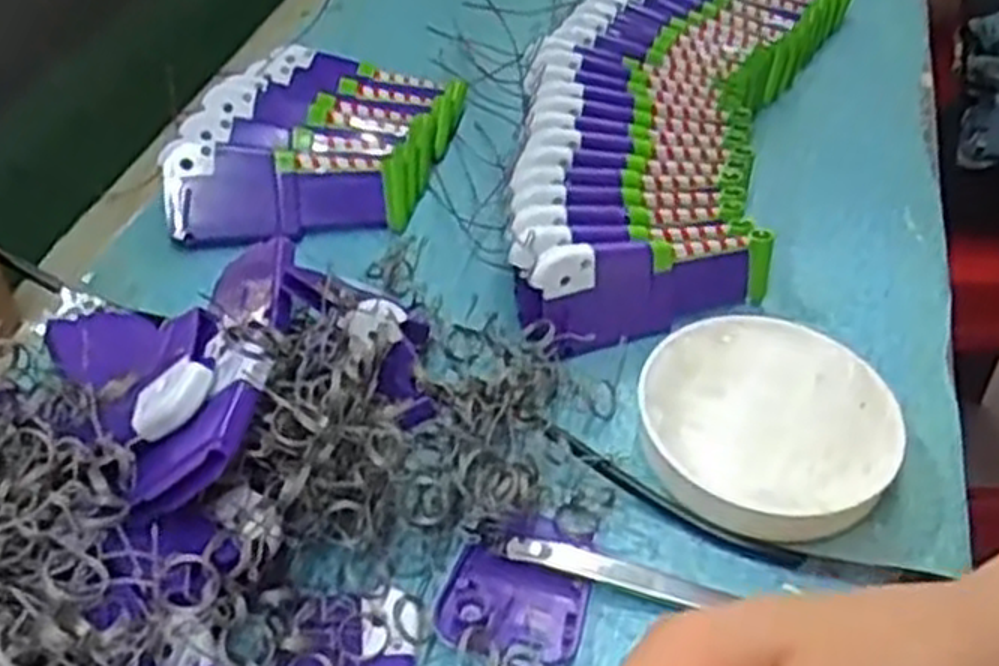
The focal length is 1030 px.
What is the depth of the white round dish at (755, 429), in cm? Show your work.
Opposite edges: (640, 427), (905, 427)
True size ≈ 11.1 cm
Size in the image = 905 - 640 = 265 px
Distance from the camera = focal length × true size / size in the image = 1030 × 11.1 / 265 = 43.1 cm
